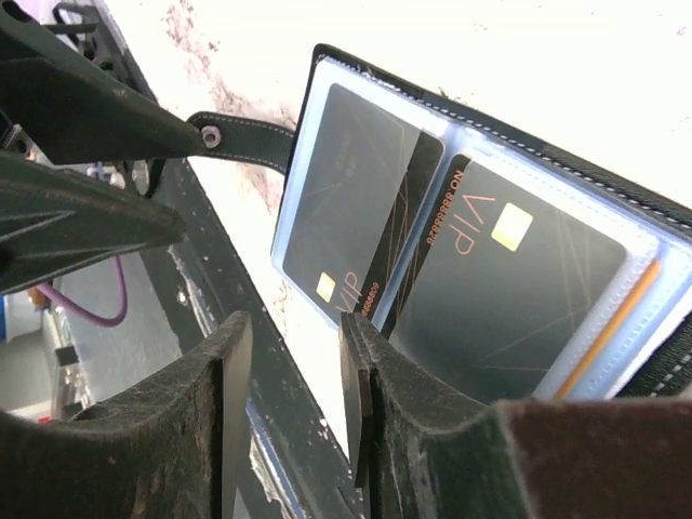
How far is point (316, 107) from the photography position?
0.17 meters

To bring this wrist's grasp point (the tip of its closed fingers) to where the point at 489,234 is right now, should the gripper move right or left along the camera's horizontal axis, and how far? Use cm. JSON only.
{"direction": "right", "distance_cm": 5.5}

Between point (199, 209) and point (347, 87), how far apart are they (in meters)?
0.17

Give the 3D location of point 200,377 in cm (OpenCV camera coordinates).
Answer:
(-2.8, 2.3, 8.8)

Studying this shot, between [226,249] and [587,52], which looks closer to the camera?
[587,52]

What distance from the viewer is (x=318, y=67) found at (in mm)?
176

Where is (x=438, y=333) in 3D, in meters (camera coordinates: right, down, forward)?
(0.029, 0.023, 0.149)

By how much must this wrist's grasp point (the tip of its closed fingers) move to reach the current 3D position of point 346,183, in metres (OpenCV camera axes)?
(0.016, -0.047, 0.024)

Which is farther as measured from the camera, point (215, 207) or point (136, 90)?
point (136, 90)

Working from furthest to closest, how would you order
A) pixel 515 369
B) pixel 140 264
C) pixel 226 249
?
pixel 140 264 → pixel 226 249 → pixel 515 369

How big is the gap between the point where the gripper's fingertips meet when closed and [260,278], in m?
0.11

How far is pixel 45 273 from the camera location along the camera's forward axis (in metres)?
0.17

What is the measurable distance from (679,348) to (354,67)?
0.13 meters

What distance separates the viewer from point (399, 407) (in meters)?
0.07

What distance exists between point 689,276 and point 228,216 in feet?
0.72

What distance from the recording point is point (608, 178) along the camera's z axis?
118 millimetres

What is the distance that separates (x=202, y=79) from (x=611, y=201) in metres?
0.23

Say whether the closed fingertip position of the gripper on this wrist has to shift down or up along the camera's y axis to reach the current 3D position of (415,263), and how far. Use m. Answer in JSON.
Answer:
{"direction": "up", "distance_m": 0.018}

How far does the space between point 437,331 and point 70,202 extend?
0.12 meters

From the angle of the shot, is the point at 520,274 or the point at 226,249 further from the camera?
the point at 226,249

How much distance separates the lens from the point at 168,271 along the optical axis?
34.8 cm

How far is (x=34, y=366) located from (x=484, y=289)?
93.48 inches

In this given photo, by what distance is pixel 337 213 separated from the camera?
7.00 inches

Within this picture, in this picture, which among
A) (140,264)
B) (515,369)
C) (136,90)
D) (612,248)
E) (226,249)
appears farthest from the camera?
(140,264)

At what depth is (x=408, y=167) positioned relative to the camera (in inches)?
5.95

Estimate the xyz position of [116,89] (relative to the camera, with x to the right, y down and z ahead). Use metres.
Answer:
(-0.088, -0.065, 0.173)

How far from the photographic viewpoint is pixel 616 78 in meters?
0.12
